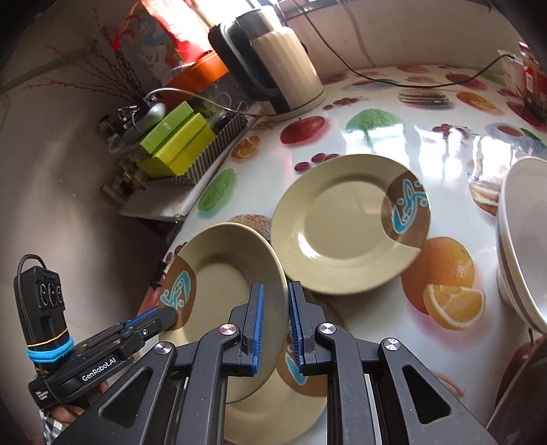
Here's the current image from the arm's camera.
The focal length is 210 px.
Compare the depth of the surface at column 235, row 228 and the surface at column 314, row 200. Which is farther? Answer: Of the surface at column 235, row 228 and the surface at column 314, row 200, the one with the larger depth is the surface at column 314, row 200.
Checking: how far is the surface at column 100, row 259 from the kettle at column 273, row 68 in centimetres? Answer: As the crow flies, the surface at column 100, row 259 to the kettle at column 273, row 68 is 104.4 cm.
Given the surface at column 409, row 127 and the kettle at column 273, row 68, return the one farther from the camera. Answer: Between the surface at column 409, row 127 and the kettle at column 273, row 68, the more distant from the lens is the kettle at column 273, row 68.
Quick one: depth of the surface at column 100, row 259 in centimetres? Answer: The distance from the camera to the surface at column 100, row 259 is 75.2 cm.
The surface at column 115, row 244 is how far from the camera in centimetres? Answer: The distance between the lens and the surface at column 115, row 244 is 81.9 cm.
Please estimate how far the surface at column 314, row 200 lies from the surface at column 409, row 127. Give it in centimetres. Answer: The Euclidean distance from the surface at column 314, row 200 to the surface at column 409, row 127 measures 17.4 cm.
